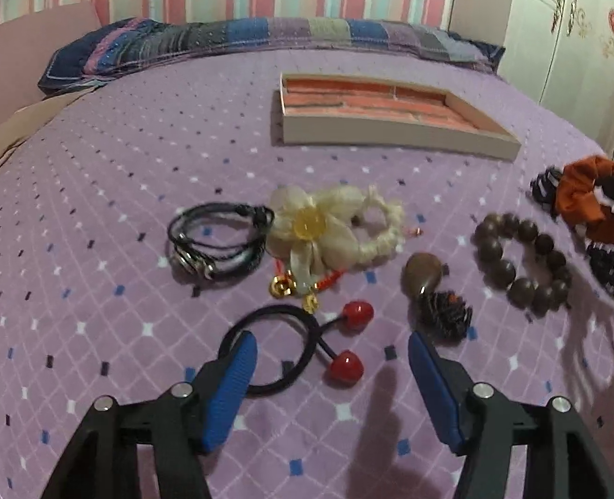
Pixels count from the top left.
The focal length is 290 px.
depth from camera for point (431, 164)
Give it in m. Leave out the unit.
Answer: 0.277
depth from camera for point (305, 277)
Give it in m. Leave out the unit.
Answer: 0.162
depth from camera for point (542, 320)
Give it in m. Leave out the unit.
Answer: 0.145
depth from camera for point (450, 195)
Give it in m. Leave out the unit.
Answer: 0.235
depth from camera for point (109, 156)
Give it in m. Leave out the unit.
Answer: 0.299
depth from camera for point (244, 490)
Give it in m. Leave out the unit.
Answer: 0.096
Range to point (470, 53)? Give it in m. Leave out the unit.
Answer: 1.006
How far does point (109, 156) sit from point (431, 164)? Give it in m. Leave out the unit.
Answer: 0.392
